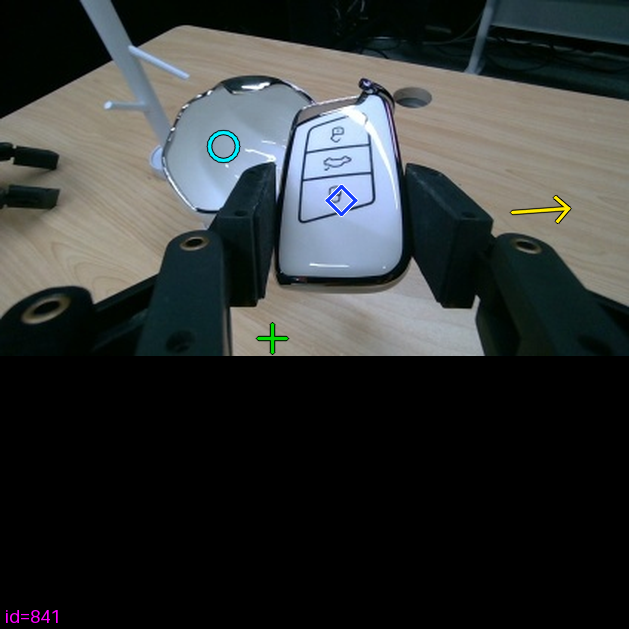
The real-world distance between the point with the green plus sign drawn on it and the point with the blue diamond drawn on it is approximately 18 centimetres.
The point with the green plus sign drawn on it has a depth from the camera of 23 centimetres.
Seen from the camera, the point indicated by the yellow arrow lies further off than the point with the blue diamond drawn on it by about 18 centimetres.
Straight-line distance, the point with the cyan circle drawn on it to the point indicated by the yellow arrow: 32 centimetres.
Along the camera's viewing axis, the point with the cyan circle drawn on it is 31 centimetres out.
